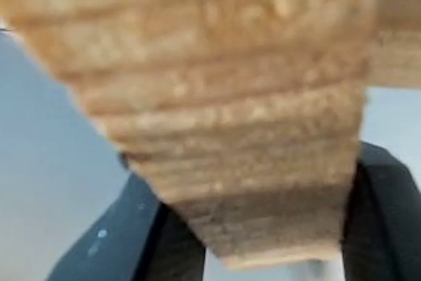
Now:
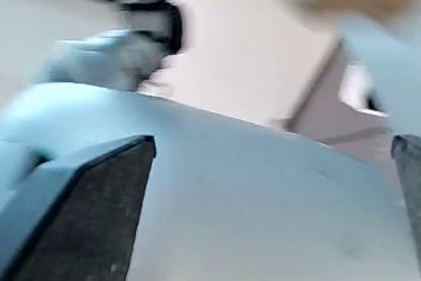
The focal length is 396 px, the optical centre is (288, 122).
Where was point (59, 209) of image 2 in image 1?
on the gripper
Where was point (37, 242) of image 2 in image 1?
on the gripper
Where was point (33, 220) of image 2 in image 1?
on the gripper
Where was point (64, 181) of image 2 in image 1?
on the gripper
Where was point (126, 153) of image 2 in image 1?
on the gripper
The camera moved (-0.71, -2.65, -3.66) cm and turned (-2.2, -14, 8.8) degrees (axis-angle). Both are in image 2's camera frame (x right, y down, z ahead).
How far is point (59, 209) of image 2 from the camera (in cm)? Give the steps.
In image 1: it moves with the camera, so can't triangulate
Estimated depth ≈ 6.3 cm
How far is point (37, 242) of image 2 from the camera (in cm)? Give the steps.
In image 1: it moves with the camera, so can't triangulate
Estimated depth ≈ 5.8 cm
